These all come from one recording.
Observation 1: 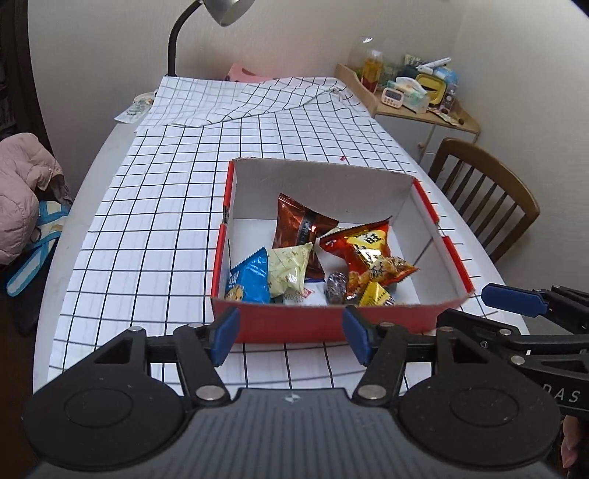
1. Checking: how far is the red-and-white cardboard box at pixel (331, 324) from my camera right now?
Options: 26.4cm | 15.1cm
26.4cm
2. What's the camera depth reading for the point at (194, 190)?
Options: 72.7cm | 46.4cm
46.4cm
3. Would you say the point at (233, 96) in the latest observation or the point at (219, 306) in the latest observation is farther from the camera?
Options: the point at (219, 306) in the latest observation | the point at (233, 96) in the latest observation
the point at (233, 96) in the latest observation
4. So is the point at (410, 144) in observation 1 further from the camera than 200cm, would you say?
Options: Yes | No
No
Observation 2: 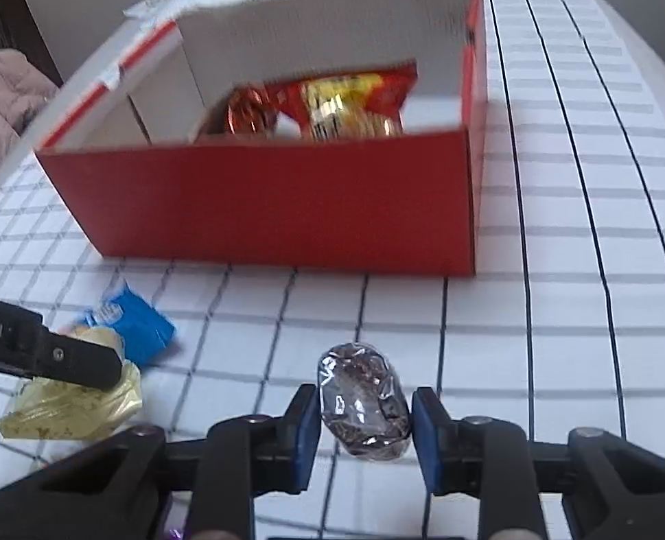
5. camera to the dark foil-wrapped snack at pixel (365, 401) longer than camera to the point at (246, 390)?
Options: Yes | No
No
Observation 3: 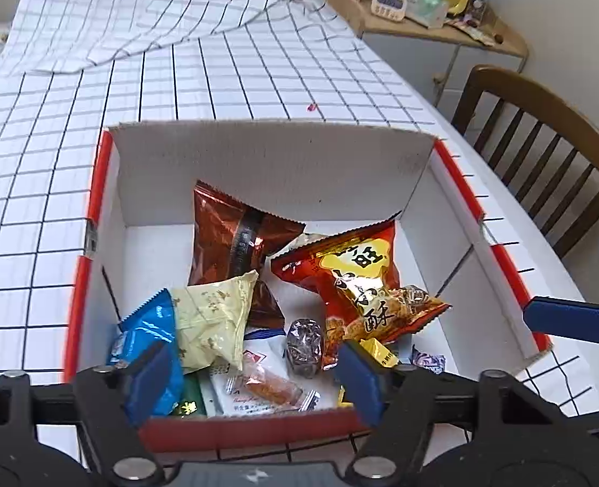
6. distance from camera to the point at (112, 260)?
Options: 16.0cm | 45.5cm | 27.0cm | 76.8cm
27.0cm
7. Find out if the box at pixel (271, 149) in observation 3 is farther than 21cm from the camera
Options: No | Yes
Yes
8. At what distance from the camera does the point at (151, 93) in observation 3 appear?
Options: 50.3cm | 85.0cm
50.3cm
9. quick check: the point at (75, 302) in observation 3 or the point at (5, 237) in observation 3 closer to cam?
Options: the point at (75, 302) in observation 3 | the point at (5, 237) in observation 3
the point at (75, 302) in observation 3
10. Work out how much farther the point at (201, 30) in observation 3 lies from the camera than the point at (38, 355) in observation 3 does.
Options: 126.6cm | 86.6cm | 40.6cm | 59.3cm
40.6cm
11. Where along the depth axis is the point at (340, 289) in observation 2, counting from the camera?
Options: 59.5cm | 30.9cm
30.9cm
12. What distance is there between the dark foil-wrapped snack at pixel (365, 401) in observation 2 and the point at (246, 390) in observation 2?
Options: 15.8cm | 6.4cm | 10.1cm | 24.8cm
15.8cm
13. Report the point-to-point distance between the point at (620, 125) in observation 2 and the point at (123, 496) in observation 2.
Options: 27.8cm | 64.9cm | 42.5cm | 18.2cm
42.5cm
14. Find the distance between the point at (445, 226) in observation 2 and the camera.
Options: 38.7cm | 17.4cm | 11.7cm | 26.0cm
26.0cm
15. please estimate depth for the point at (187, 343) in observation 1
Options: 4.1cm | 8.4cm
8.4cm
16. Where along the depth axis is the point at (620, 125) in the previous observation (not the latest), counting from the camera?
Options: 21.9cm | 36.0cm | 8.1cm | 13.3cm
36.0cm
